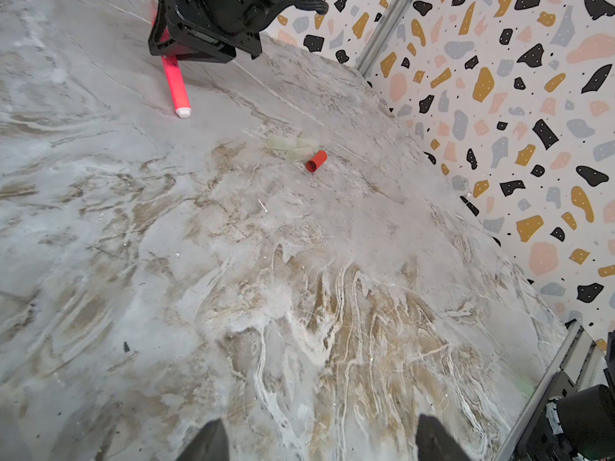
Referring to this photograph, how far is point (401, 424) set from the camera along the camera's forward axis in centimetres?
26.9

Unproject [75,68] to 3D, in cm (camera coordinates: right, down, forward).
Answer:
(-22.1, -14.4, 34.2)

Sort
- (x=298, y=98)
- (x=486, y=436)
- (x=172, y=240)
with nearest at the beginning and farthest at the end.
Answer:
(x=172, y=240) < (x=486, y=436) < (x=298, y=98)

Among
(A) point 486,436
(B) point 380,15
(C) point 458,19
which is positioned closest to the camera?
(A) point 486,436

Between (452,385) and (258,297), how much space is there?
0.220 m

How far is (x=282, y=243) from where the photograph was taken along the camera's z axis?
1.091 feet

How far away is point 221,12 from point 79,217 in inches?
7.71

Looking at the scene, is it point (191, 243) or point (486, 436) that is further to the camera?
point (486, 436)

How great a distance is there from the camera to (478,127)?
0.703m

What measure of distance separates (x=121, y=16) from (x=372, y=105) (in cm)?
47.3

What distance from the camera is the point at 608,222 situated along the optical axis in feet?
1.831

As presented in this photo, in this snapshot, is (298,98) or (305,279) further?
(298,98)

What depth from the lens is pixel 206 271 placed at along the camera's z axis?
270 mm

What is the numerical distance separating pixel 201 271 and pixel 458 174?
0.653m

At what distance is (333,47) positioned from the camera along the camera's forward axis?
81.1cm

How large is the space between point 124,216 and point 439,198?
521 millimetres

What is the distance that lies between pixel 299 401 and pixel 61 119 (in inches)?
11.39

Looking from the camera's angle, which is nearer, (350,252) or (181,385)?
(181,385)

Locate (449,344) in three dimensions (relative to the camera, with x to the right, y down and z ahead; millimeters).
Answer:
(163, 122, 364)

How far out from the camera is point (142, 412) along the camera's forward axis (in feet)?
0.627

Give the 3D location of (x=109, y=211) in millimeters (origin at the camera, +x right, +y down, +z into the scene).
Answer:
(-149, -12, 262)

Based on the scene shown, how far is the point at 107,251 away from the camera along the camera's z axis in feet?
0.791

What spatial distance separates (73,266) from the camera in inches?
8.82
